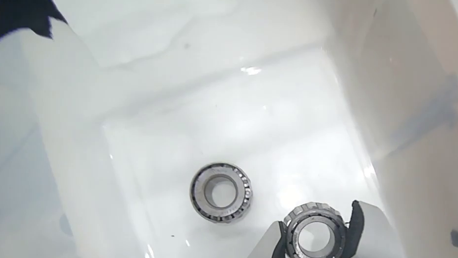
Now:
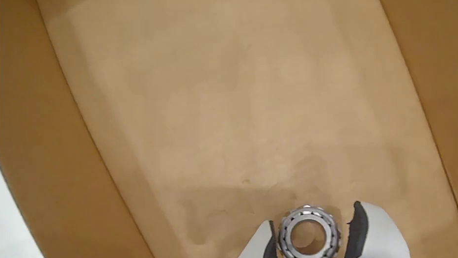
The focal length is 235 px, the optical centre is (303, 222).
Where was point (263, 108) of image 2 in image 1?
out of view
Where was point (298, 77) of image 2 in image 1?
out of view
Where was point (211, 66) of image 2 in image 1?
out of view
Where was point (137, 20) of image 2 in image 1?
out of view
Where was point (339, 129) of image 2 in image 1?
out of view
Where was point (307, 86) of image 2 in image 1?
out of view
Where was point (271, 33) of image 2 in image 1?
out of view
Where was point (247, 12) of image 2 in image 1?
out of view
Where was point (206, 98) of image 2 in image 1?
out of view
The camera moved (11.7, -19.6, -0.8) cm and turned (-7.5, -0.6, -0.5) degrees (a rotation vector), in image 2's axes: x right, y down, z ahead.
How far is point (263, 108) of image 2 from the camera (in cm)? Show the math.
Match in image 1: out of view, so can't triangulate
Depth by eye ≈ 14.1 cm
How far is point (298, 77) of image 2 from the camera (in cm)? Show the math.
Match in image 1: out of view, so can't triangulate
Depth by eye ≈ 14.0 cm
